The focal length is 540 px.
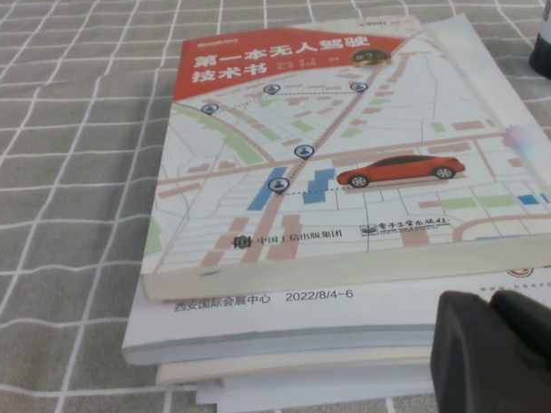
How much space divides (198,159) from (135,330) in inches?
3.71

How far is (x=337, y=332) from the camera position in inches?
8.32

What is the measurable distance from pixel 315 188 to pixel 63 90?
0.304 m

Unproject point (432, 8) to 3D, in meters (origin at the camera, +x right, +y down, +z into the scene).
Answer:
(0.157, -0.197, 0.551)

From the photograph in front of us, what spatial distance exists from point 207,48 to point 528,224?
0.240 metres

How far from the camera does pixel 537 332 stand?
0.306 ft

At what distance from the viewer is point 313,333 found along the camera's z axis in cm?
21.1

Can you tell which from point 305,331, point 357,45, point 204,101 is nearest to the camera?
point 305,331

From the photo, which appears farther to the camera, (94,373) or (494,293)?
(94,373)

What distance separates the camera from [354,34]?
0.365 m

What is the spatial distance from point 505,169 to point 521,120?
64 mm

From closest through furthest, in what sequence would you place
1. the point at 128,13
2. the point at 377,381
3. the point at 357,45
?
1. the point at 377,381
2. the point at 357,45
3. the point at 128,13

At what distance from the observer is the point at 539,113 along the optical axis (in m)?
0.395

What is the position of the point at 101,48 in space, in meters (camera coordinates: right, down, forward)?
(-0.164, -0.149, 0.521)

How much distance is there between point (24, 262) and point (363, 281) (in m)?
0.196

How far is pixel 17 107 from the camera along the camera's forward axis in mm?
443

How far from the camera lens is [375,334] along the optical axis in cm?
21.3

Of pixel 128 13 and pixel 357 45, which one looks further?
pixel 128 13

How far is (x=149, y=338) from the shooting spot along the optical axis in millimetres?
211

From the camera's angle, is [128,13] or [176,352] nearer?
[176,352]

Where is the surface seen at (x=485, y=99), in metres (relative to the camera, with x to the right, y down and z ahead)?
(0.119, -0.061, 0.313)

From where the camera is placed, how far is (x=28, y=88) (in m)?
0.467

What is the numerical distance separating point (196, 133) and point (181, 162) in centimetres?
2.7
